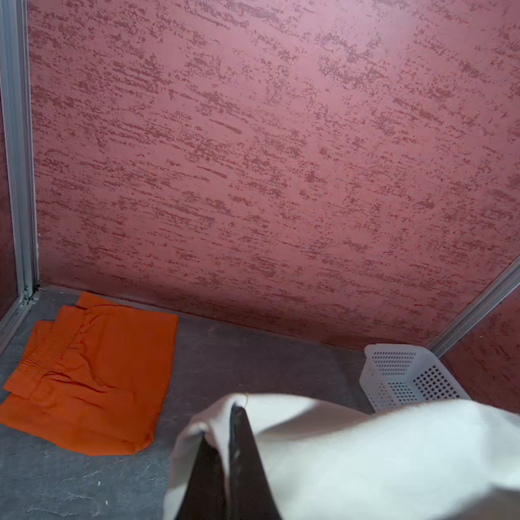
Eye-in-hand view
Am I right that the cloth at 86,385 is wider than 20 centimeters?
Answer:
yes
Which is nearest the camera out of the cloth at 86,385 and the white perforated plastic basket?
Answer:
the cloth
